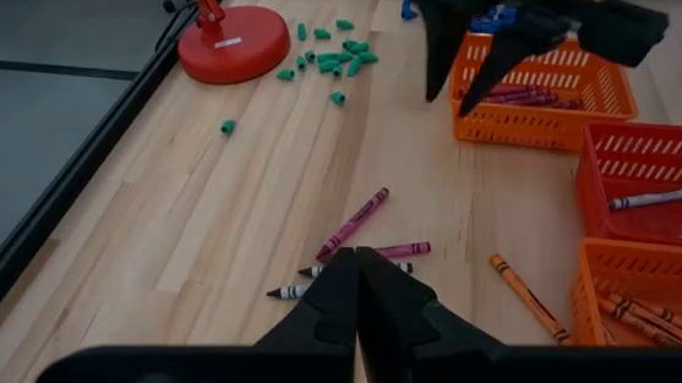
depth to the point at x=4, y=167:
167.1 centimetres.
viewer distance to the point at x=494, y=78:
27.0 centimetres.
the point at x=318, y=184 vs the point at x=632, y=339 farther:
The point at x=318, y=184.
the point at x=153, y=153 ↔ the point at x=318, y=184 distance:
19.2 centimetres.
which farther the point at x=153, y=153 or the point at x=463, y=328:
The point at x=153, y=153.
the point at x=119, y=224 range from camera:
37.2 centimetres.
